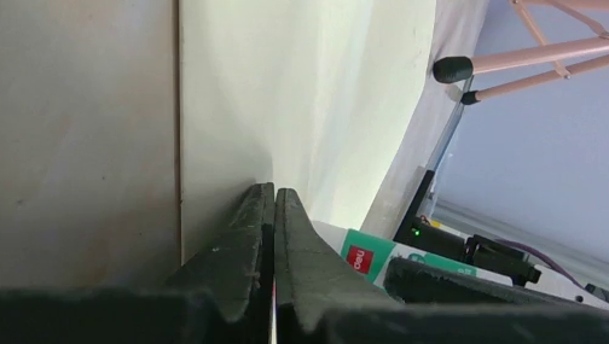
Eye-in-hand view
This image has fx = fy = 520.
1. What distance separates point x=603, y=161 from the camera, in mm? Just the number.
787
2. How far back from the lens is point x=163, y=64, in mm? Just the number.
89
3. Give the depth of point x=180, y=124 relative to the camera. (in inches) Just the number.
4.0
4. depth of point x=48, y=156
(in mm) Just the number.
74
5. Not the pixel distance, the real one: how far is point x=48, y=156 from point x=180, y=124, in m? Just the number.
0.031
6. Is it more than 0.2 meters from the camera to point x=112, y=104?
No
